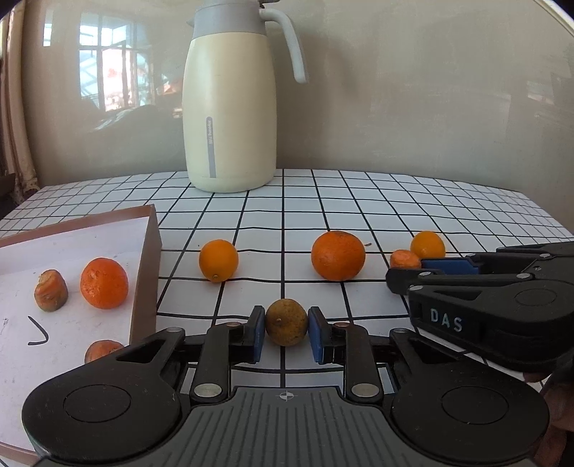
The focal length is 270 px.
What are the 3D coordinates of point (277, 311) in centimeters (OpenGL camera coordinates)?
(-0.5, -3.4, -14.4)

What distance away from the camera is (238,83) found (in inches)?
11.00

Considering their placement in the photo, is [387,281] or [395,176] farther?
[395,176]

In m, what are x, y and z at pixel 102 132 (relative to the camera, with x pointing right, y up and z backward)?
(-0.380, 0.240, -0.422)

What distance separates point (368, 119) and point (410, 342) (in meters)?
0.445

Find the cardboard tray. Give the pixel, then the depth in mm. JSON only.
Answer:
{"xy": [143, 286], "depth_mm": 153}

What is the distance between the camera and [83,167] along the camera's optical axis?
1.506ft

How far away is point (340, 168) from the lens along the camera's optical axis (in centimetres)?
47.8

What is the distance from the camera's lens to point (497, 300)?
74 mm

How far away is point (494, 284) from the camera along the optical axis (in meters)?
0.092

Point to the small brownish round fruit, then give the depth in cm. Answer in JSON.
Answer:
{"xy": [287, 326], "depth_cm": 14.0}

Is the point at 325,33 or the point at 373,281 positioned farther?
the point at 325,33

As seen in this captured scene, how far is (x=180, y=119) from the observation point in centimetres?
42.4

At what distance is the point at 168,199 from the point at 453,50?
22.57 inches

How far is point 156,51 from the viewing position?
1.134ft

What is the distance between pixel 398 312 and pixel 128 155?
53.9 centimetres

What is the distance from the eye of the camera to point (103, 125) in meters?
0.415

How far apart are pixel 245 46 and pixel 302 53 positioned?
0.072 metres

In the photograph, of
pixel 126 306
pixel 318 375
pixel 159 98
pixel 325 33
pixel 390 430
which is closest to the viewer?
pixel 390 430
